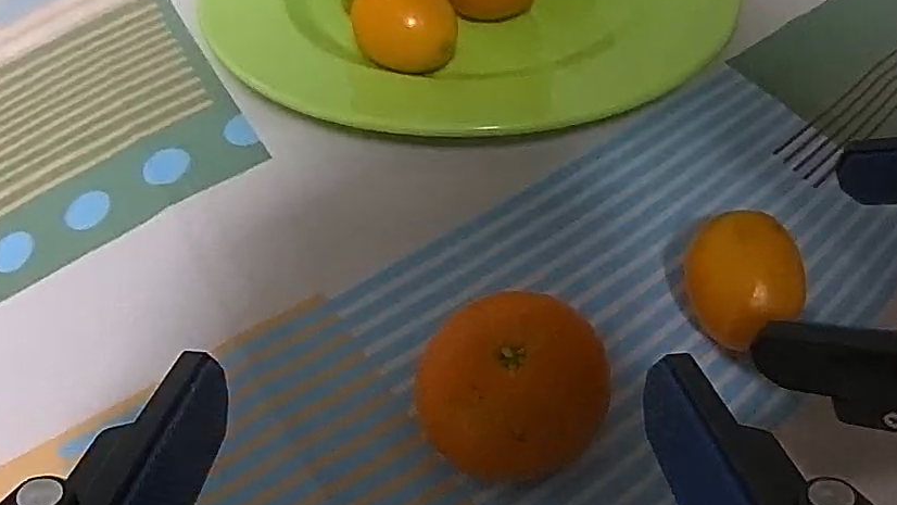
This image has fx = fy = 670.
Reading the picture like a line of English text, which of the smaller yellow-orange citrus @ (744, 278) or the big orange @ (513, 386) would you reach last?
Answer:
the smaller yellow-orange citrus
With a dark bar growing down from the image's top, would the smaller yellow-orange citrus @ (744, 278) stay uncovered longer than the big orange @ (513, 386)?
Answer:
no
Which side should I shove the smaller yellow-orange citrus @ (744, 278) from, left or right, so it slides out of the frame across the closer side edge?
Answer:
left
